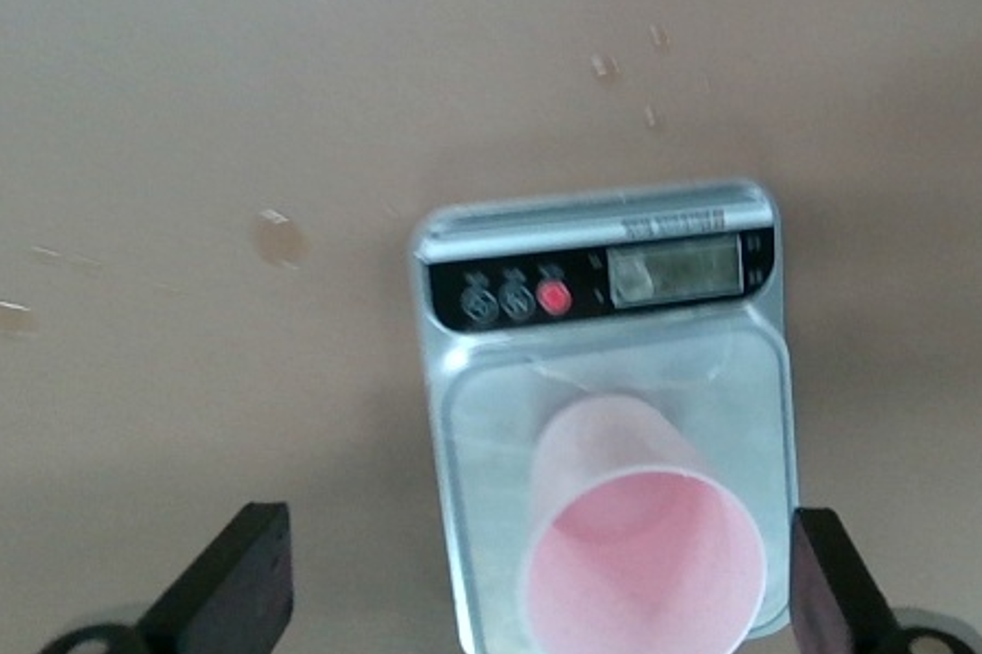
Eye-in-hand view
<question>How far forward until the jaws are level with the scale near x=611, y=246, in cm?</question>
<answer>Looks like 18.0 cm.</answer>
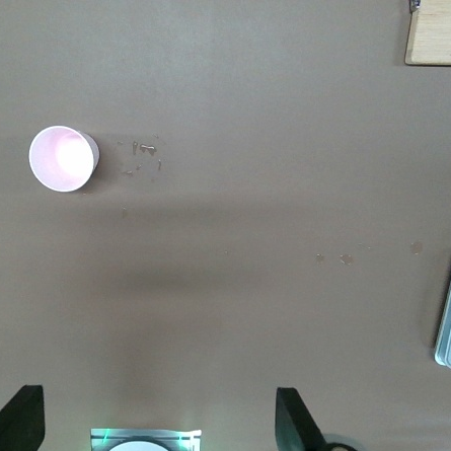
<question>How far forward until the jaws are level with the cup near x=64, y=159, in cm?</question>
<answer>Looks like 37.9 cm.</answer>
